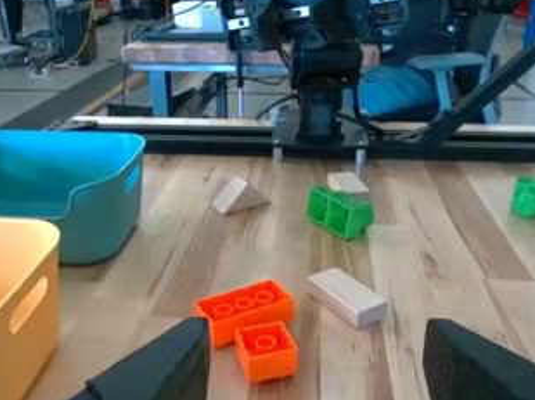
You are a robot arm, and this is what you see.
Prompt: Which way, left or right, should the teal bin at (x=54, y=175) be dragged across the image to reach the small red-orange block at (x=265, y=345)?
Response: right

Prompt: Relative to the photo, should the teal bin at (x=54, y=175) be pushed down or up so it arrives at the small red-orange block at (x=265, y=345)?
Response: down

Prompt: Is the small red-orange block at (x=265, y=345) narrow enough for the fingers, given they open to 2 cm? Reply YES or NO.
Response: NO

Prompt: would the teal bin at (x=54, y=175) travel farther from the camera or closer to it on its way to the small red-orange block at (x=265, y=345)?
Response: closer

